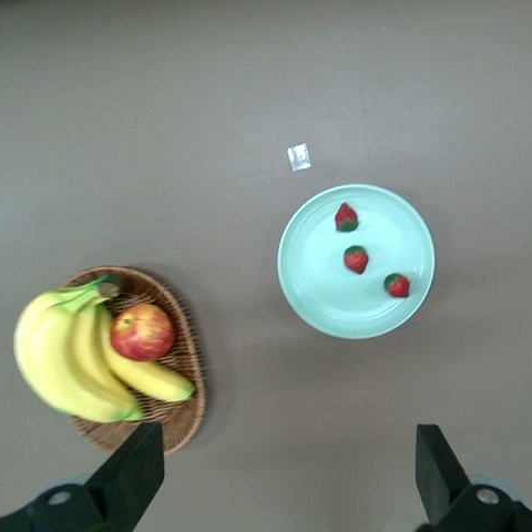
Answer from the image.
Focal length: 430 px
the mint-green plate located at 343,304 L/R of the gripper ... Right
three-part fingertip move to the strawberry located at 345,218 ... Right 2 inches / up 4 inches / forward 15 inches
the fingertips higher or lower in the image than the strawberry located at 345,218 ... Lower
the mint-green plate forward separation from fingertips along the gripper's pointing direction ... 16 inches
